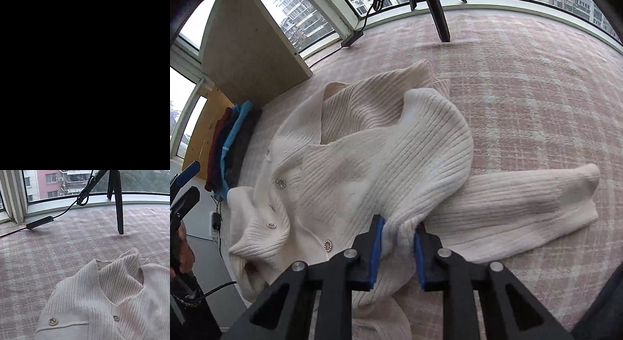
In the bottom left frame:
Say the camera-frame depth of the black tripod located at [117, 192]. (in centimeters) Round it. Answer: 40
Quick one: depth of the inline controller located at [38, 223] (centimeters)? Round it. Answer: 41
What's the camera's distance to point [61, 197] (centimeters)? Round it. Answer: 52
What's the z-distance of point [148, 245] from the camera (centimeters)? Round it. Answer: 42
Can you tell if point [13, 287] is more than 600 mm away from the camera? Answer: no
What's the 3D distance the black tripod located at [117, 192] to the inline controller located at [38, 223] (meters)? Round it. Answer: 0.21
